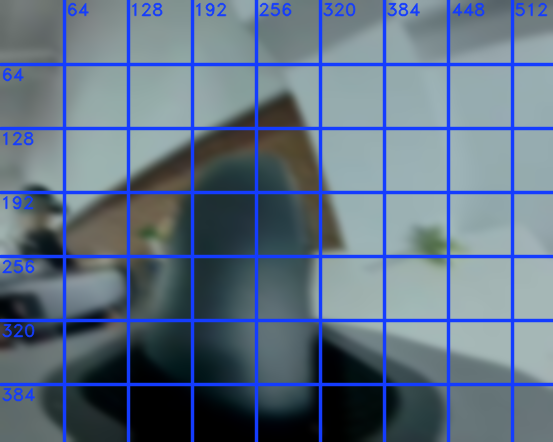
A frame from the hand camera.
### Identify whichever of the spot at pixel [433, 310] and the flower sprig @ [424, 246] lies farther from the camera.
The flower sprig @ [424, 246]

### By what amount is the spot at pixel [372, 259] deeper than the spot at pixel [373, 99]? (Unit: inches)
~8.2 inches

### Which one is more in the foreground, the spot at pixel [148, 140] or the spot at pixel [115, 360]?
The spot at pixel [115, 360]

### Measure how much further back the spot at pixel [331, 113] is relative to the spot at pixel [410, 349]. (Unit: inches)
~20.7 inches

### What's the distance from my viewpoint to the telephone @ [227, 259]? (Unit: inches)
~3.3 inches

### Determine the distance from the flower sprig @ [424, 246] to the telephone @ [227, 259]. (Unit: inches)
~27.9 inches

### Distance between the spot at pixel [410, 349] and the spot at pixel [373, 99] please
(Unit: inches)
~24.4 inches

